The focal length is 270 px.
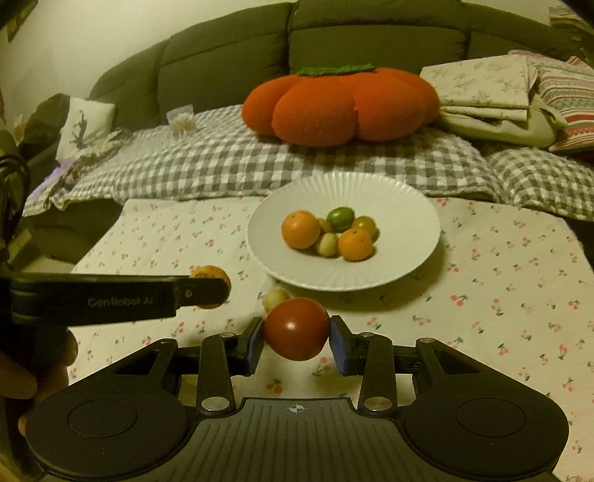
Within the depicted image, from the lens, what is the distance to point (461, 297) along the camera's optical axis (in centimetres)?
23.2

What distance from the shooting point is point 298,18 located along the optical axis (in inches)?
26.65

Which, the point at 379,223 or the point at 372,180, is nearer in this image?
the point at 379,223

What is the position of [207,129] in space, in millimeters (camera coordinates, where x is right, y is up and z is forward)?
(-215, 304, 593)

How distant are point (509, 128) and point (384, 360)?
53.4 centimetres

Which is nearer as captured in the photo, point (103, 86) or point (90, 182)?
point (90, 182)

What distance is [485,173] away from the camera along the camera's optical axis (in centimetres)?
33.5

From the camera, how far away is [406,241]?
0.892 feet

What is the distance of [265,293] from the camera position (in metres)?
0.28

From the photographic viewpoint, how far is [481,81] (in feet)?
1.31

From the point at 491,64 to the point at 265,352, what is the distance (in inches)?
27.94

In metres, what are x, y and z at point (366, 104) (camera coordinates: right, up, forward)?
(0.095, 0.211, 0.335)

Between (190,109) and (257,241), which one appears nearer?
(257,241)

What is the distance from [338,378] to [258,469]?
0.17 m

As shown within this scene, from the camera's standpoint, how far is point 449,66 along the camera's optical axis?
1.610 feet

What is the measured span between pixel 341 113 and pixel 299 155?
9.8cm

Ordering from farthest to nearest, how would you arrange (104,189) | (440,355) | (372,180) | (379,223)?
(104,189) > (372,180) > (379,223) > (440,355)

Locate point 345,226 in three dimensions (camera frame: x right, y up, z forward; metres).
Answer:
(0.056, 0.035, 0.319)

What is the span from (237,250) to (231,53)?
83.2 centimetres

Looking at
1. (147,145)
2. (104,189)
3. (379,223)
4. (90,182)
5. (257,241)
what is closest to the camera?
(257,241)

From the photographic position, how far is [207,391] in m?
0.06

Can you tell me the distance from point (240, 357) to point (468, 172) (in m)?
0.39

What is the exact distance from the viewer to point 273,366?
0.710 feet
